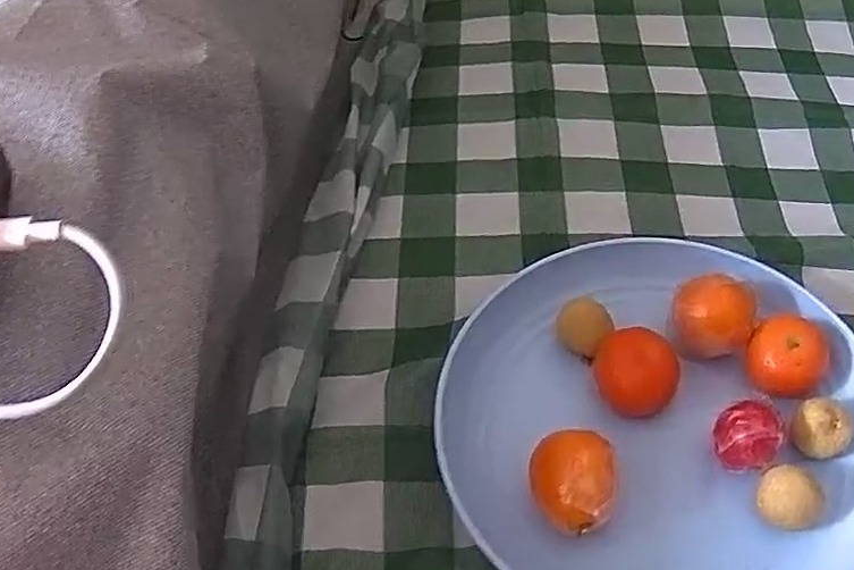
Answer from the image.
From where the picture was taken, the small pale fruit at (792, 504) is about 31.3 cm away.
The real width of the small red fruit at (747, 432) is roughly 2.9 cm.
Seen from the camera, the grey cover at (143, 32) lies at a depth of 29.4 cm.
